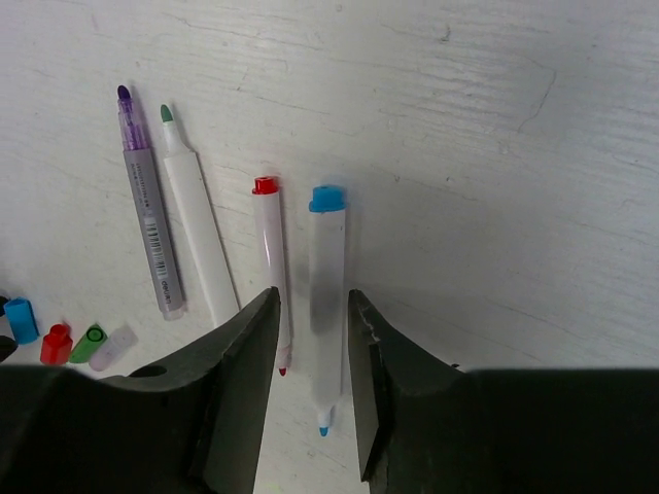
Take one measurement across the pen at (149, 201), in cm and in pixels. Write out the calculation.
Physical span ≈ 1.1 cm
Edge pixels: (135, 205), (161, 199)
Span in the image = √((161 − 135)² + (205 − 199)²) = 27 px
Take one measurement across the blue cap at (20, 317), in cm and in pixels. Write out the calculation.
Physical span ≈ 3.2 cm
Edge pixels: (14, 299), (29, 343)
Span in the image = √((29 − 14)² + (343 − 299)²) = 46 px
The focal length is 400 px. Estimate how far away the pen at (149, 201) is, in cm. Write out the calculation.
Distance = focal length × physical span / span in the image = 400 × 1.1 / 27 = 16.3 cm
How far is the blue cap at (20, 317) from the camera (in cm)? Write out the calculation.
Distance = focal length × physical span / span in the image = 400 × 3.2 / 46 = 27.8 cm
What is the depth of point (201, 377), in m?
0.07
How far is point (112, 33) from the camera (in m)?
0.16
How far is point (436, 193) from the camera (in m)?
0.13
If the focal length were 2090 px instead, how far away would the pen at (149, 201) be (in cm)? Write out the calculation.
Distance = focal length × physical span / span in the image = 2090 × 1.1 / 27 = 85.1 cm
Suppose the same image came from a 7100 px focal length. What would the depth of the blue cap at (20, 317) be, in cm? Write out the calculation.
Distance = focal length × physical span / span in the image = 7100 × 3.2 / 46 = 493.9 cm
